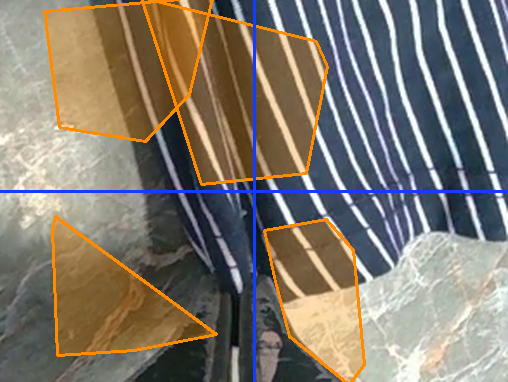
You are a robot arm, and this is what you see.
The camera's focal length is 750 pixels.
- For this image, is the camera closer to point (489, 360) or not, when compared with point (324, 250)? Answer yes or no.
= No.
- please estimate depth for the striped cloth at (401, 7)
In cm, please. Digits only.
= 16.8
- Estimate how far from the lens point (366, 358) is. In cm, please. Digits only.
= 17.9
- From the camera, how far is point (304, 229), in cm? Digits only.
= 15.8
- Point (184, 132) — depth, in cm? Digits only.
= 14.1
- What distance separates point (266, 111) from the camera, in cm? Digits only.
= 15.0
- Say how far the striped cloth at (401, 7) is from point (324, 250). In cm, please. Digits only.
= 5.7
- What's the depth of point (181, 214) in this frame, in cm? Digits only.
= 14.6
